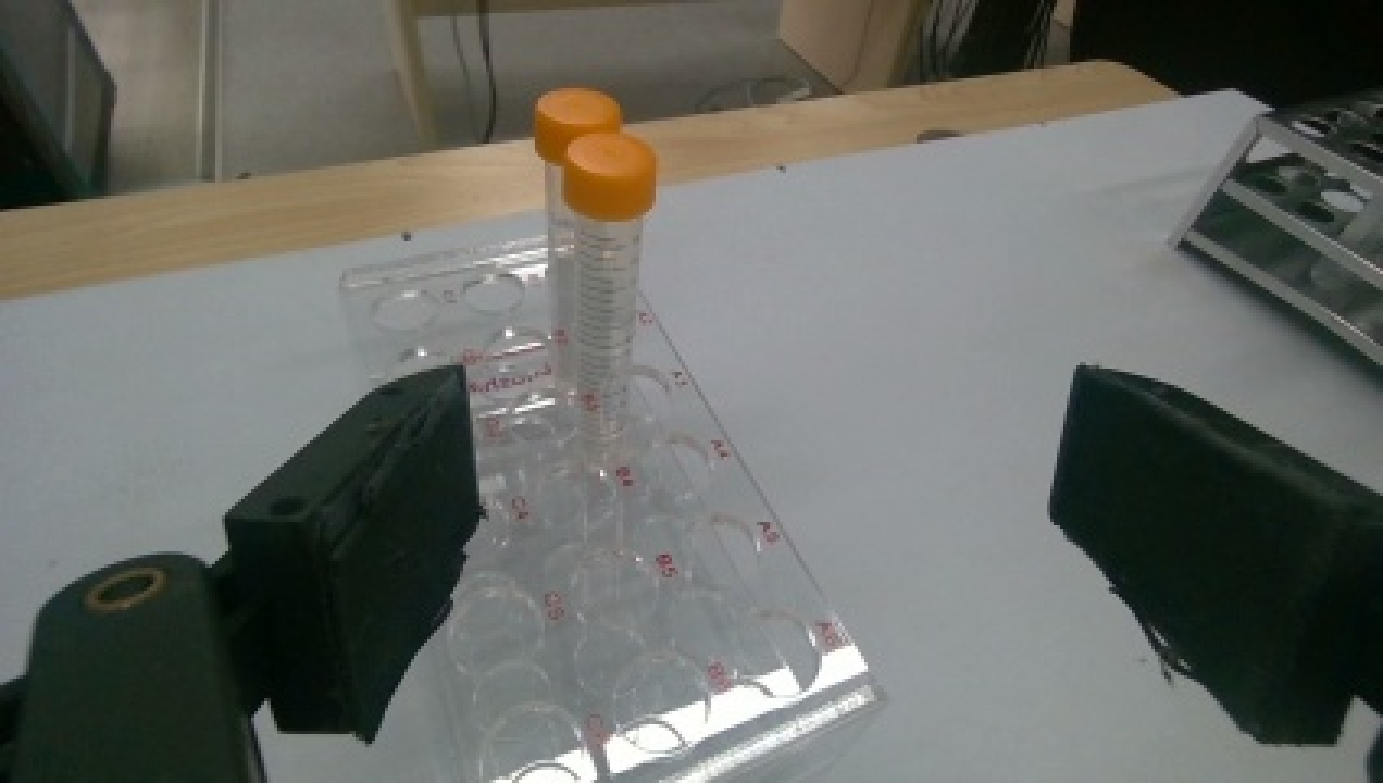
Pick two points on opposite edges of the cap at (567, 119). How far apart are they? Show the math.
Real size ≈ 2.1 cm
Opposite edges: (537, 138), (607, 96)
Apparent size = √((607 − 537)² + (138 − 96)²) = 82 px
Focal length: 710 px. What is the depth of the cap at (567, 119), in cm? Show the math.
Depth = focal length × real size / apparent size = 710 × 2.1 / 82 = 18.2 cm
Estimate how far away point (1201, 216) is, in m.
0.360
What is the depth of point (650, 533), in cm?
15.3
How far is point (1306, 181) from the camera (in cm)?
34.6
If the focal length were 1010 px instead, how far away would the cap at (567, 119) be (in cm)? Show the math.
Depth = focal length × real size / apparent size = 1010 × 2.1 / 82 = 25.9 cm
